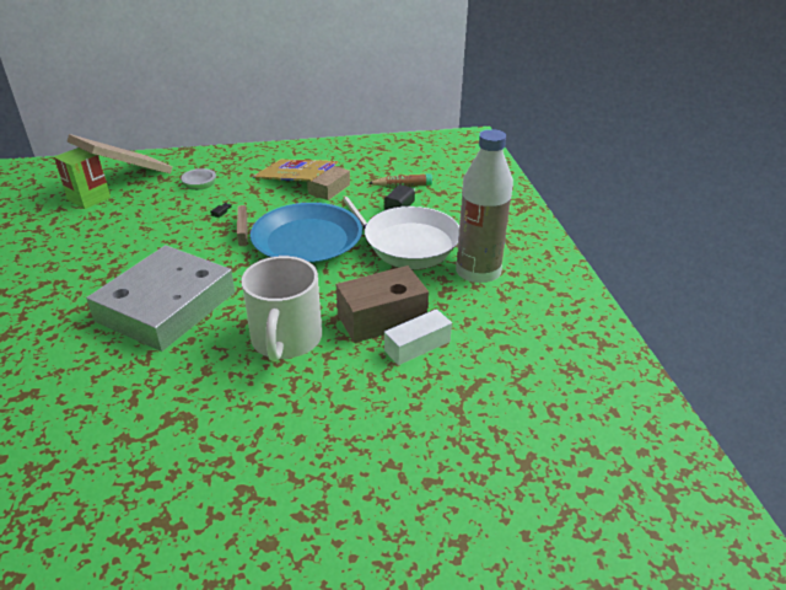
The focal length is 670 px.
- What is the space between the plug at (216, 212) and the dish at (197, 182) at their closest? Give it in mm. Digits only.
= 63
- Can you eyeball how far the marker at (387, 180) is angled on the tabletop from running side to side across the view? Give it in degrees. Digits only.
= 8
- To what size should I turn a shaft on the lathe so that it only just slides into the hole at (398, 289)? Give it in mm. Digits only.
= 20
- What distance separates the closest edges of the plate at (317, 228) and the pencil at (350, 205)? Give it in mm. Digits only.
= 14
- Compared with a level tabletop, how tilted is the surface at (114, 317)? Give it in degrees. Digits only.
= 89
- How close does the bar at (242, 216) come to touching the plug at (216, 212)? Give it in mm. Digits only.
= 26
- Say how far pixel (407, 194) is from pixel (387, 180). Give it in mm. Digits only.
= 68
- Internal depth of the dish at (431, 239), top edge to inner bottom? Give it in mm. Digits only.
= 20
